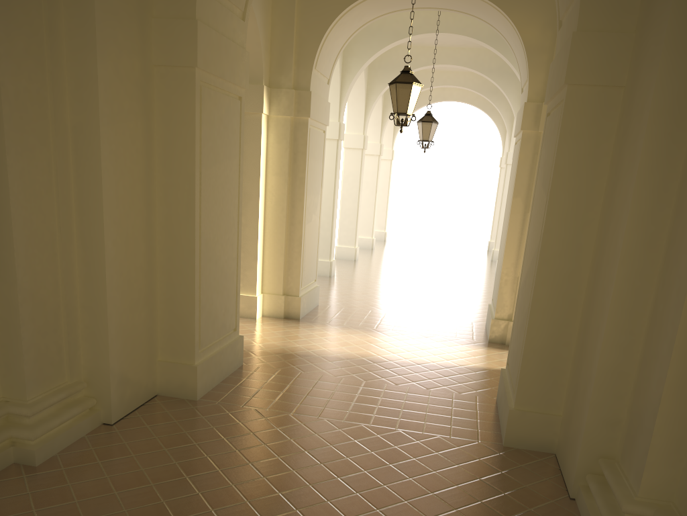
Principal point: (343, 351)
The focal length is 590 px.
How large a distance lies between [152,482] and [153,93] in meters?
3.92

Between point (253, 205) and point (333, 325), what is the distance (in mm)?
2577

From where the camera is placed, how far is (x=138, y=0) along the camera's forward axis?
5590mm

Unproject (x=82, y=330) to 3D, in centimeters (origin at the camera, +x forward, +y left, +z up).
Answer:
(584, 259, 21)

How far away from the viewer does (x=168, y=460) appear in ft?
17.8

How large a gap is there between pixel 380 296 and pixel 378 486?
357 inches

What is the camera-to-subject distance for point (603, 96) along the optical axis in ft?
17.3

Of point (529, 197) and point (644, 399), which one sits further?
point (529, 197)

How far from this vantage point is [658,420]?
4216mm

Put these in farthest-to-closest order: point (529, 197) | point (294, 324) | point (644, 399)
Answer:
point (294, 324), point (529, 197), point (644, 399)

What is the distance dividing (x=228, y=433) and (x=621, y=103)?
15.9 ft

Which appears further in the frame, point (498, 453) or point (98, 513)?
point (498, 453)

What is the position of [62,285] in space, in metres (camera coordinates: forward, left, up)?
(5.52, 2.64, 0.62)

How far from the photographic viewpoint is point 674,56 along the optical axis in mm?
4260

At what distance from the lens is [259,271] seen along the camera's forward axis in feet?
35.5

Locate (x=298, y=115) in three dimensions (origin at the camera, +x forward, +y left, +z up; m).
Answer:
(10.16, 0.77, 4.09)

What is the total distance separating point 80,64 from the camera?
16.9ft

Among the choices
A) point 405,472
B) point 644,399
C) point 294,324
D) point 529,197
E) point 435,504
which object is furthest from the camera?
point 294,324

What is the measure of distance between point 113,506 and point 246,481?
1105mm

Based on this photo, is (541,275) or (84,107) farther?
(541,275)

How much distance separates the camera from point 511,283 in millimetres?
10235

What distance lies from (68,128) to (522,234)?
7237mm

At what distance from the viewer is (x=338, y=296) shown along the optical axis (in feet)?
44.5
